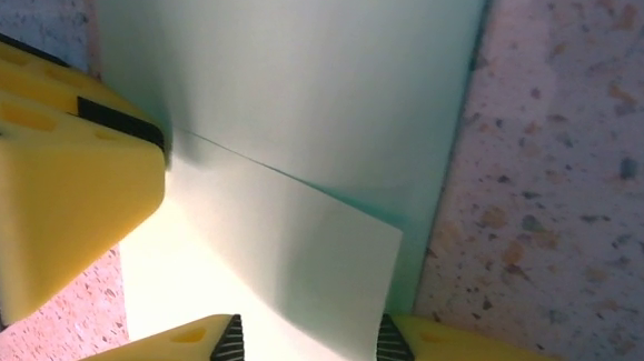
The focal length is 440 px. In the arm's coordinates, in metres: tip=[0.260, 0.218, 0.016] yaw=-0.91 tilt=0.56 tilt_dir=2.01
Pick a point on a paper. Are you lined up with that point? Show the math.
Paper: at (241, 239)
Where the gripper would land: (332, 310)
Error right in the picture ~ -0.026 m
Error up in the picture ~ 0.012 m
Picture right, in the arm's axes = (cos(yaw), sin(yaw)) = (cos(-0.91), sin(-0.91)) = (0.614, -0.790)
Picture up, in the arm's axes = (-sin(yaw), cos(yaw)) = (0.790, 0.614)
Move = error right * picture right + error up * picture up = -0.026 * (0.614, -0.790) + 0.012 * (0.790, 0.614) = (-0.006, 0.028) m
Goal = tip + move = (0.260, 0.218) + (-0.006, 0.028) = (0.254, 0.246) m
Distance to move = sqrt((-0.006)**2 + 0.028**2) = 0.029 m
Lined up (within 0.02 m)? 0.029 >= 0.02, so no
